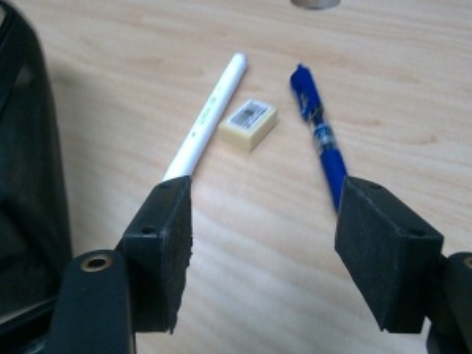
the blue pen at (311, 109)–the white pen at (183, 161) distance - 8.7 cm
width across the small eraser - 2.2 cm
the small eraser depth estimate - 19.8 cm
